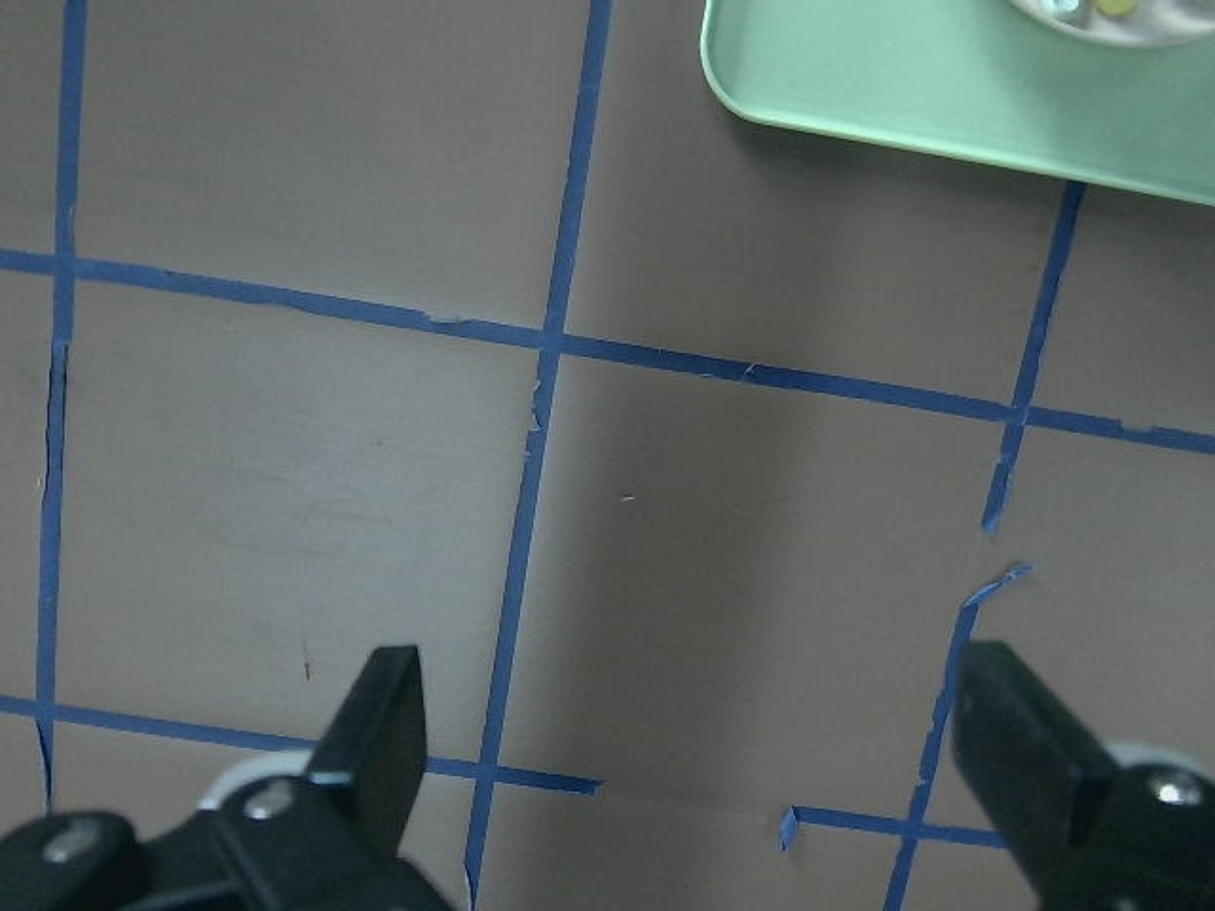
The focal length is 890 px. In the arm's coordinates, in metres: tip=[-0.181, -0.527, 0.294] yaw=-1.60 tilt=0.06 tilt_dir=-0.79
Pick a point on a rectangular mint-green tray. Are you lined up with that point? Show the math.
Rectangular mint-green tray: pixel (942, 76)
Where the gripper would land: (637, 434)
Gap right in the picture ≈ 0.144 m
Gap up in the picture ≈ 0.166 m
Picture right, in the arm's axes = (cos(yaw), sin(yaw)) = (cos(-1.60), sin(-1.60)) = (-0.029, -1.000)
Picture up, in the arm's axes = (-sin(yaw), cos(yaw)) = (1.000, -0.029)
Move = gap right · picture right + gap up · picture up = 0.144 · (-0.029, -1.000) + 0.166 · (1.000, -0.029) = (0.162, -0.149) m
Goal = tip + move = (-0.181, -0.527) + (0.162, -0.149) = (-0.019, -0.676) m
Length of the move = √(0.162² + (-0.149)²) = 0.220 m
Lined up (within 0.02 m)? 0.220 ≥ 0.02, so no
